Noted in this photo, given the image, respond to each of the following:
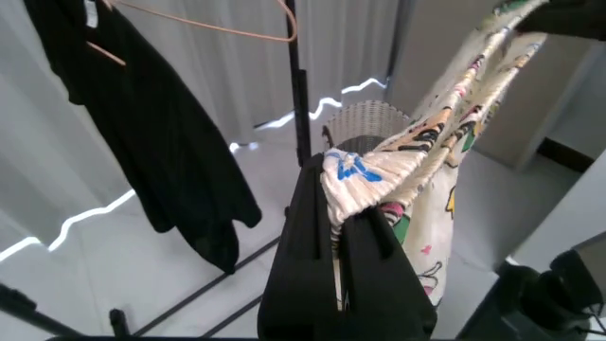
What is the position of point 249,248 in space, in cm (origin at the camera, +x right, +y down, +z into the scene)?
(-20.3, 30.6, 122.5)

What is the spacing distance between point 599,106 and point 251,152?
4.911 ft

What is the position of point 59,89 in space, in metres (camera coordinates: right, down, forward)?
(-0.825, -0.281, 1.044)

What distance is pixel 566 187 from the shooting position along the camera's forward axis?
137.9 centimetres

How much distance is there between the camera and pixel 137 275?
1.172m

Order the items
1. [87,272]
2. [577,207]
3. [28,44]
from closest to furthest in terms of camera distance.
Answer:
[577,207], [28,44], [87,272]

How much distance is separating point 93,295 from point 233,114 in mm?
929

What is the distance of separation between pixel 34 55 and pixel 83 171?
0.472 m

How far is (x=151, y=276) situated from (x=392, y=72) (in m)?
1.637

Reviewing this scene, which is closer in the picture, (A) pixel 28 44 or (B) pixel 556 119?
(A) pixel 28 44

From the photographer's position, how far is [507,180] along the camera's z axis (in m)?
1.420

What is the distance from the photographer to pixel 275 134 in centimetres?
169.9

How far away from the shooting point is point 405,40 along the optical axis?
5.390ft

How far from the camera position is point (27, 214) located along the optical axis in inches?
46.47

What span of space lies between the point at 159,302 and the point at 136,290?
0.371ft

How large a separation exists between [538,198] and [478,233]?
370 millimetres

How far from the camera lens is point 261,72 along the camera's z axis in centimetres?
147.2

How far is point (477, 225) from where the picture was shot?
126.1 centimetres

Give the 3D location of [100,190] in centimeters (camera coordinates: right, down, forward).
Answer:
(-87.4, 8.4, 134.0)

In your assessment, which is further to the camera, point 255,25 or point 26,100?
point 255,25

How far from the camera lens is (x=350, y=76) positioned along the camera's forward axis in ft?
6.087

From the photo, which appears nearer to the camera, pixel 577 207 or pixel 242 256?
pixel 577 207

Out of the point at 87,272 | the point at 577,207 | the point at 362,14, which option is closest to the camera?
the point at 577,207
